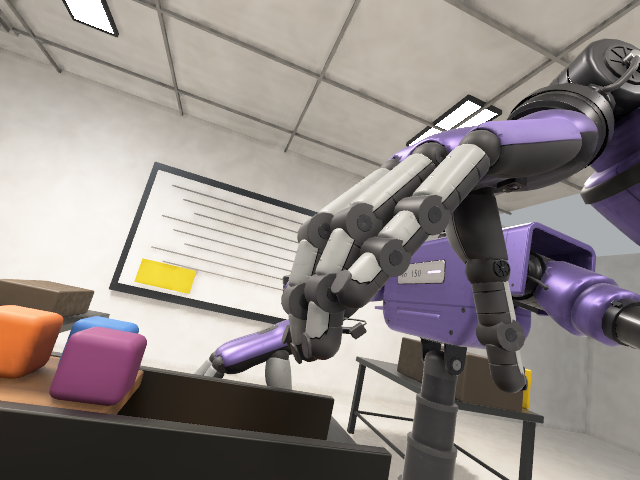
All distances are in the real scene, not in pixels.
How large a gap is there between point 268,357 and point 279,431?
0.195 m

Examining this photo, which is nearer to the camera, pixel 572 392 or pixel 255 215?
pixel 255 215

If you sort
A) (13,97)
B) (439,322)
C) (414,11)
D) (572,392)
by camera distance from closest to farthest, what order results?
(439,322)
(414,11)
(13,97)
(572,392)

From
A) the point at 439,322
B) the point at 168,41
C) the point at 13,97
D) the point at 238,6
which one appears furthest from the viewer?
the point at 13,97

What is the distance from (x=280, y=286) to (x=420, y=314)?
11.579ft

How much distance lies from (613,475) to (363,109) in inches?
198.48

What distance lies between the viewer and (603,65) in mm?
309

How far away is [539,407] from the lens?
5.570 meters

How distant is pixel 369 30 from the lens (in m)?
2.573

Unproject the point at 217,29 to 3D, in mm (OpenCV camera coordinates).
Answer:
(-928, -1905, 2911)

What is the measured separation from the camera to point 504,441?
4058 mm

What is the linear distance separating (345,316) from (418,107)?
3.218 meters

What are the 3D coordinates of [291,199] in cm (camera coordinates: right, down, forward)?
(-42.3, -60.1, 477.3)

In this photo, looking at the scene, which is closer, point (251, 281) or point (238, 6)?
point (238, 6)

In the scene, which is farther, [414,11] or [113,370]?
[414,11]

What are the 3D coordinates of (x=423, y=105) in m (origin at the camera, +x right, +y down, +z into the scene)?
(1.053, -1.369, 3.273)

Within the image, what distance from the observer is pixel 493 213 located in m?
0.309

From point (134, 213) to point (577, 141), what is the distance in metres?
4.663

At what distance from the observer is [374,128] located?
384.7 centimetres

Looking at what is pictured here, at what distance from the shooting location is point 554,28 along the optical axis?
223.2cm

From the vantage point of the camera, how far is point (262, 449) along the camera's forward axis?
24.7 centimetres

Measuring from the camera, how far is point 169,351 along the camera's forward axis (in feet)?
13.183

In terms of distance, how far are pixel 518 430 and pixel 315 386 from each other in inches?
125.21
